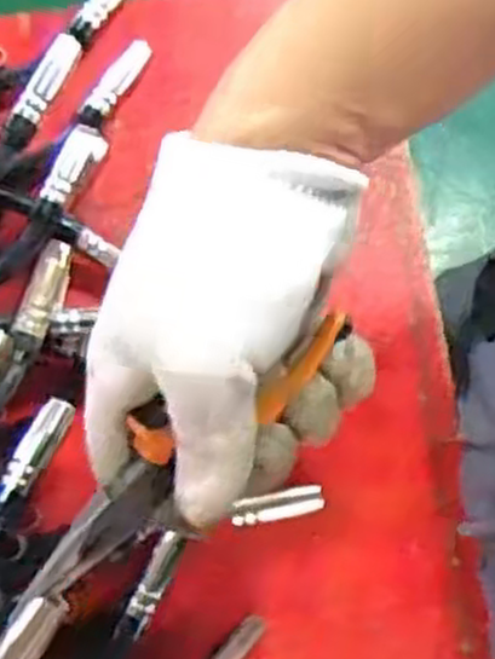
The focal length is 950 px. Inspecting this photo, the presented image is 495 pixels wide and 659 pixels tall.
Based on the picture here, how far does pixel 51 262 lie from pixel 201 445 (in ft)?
0.693

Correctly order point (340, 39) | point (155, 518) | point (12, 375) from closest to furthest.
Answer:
point (340, 39) → point (155, 518) → point (12, 375)

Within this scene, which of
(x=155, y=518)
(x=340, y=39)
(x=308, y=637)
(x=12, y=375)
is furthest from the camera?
(x=308, y=637)

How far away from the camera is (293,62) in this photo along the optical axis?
0.295 meters

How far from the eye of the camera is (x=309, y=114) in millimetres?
298

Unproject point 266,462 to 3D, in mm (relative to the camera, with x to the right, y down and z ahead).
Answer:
(7, 48, 346)

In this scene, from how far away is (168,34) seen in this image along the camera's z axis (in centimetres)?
60.0

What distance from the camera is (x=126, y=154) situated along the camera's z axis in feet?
1.924

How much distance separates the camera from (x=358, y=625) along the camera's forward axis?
1.771ft

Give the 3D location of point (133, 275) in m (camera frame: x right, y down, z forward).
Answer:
(-0.038, -0.018, 0.319)

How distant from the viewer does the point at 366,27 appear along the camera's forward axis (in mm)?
290

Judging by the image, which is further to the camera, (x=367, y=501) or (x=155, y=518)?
(x=367, y=501)

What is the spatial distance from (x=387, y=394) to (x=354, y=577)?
108 millimetres

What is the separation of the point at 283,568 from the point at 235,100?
32.2cm

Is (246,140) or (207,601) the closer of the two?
(246,140)

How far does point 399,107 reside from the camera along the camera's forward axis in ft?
1.035

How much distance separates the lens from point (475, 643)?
1.760ft

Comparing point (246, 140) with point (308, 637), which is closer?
point (246, 140)

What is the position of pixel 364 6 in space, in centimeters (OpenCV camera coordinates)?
(3.5, -9.7, 28.8)

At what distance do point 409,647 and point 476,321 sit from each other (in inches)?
7.58

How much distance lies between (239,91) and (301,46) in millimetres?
25

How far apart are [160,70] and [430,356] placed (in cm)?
24.3

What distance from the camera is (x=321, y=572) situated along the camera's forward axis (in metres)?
0.546
